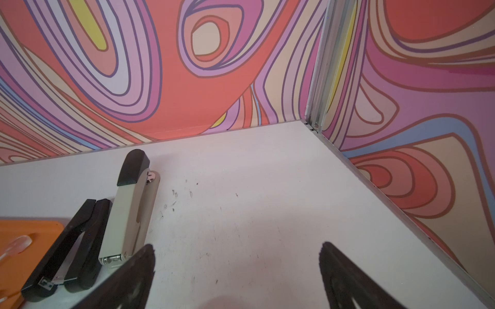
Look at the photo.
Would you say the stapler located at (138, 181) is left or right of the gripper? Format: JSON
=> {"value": "left"}
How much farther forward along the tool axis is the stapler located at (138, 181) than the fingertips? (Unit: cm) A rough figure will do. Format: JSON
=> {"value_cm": 13}
